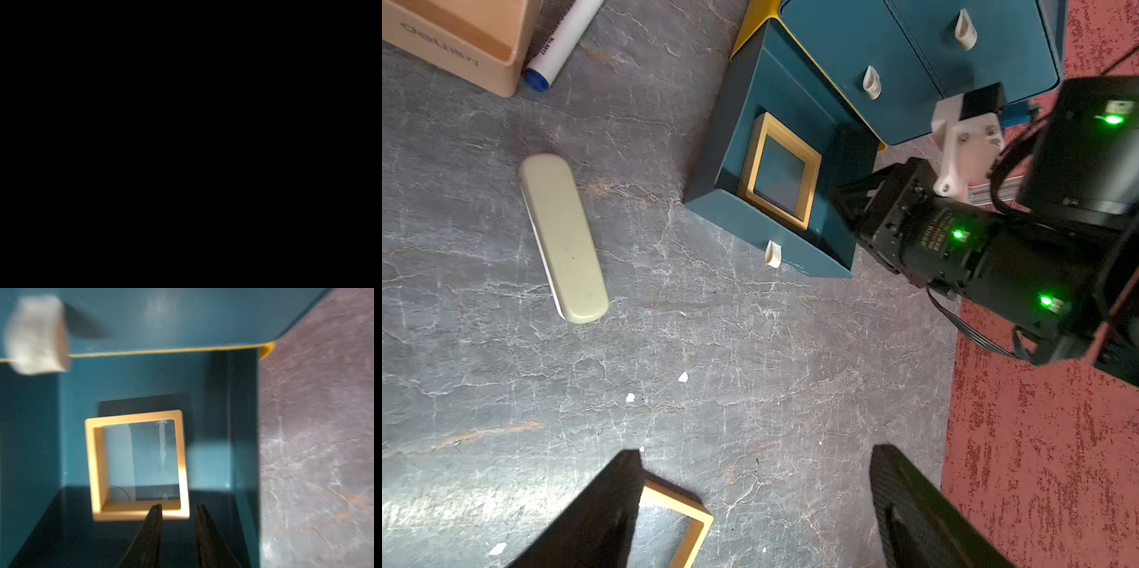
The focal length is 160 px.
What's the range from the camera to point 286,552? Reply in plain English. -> From the look of it, point 286,552 is 6.3 inches from the camera.
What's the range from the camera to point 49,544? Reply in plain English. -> From the look of it, point 49,544 is 5.8 inches from the camera.
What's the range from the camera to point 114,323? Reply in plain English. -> From the look of it, point 114,323 is 2.4 inches from the camera.
